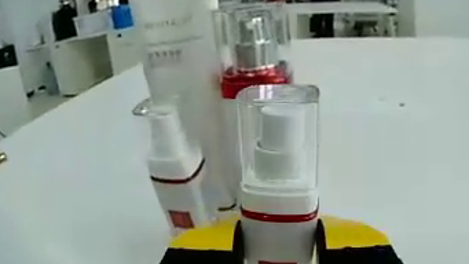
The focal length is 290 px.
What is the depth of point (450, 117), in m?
0.346
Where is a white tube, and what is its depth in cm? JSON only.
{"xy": [172, 8], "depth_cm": 14.7}
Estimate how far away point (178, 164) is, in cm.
14.1
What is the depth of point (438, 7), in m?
2.237
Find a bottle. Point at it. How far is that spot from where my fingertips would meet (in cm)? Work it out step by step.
Where the fingertips would meet: at (301, 211), depth ≈ 12.8 cm
Bottle: at (277, 113), depth ≈ 8.9 cm
Forward = object depth - fingertip depth = 8.9 - 12.8 = -3.9 cm
Right of the fingertips ≈ -1.1 cm
Down from the fingertips ≈ -4.9 cm
Distance = √(forward² + right² + down²) = √((-3.9)² + (-1.1)² + (-4.9)²) = 6.4 cm
